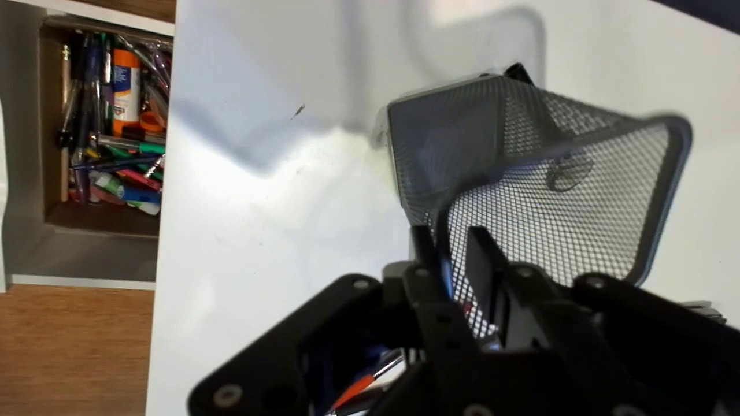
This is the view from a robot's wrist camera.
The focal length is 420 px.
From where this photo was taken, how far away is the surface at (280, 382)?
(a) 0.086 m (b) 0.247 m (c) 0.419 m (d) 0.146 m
(a)
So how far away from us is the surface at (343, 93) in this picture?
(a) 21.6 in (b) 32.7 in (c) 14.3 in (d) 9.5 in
(d)
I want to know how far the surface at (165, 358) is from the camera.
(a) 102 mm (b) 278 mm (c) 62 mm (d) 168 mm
(b)
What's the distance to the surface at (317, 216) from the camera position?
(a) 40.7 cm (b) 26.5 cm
(b)
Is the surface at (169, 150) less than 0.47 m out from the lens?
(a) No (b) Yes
(b)
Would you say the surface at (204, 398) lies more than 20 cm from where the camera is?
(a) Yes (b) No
(b)
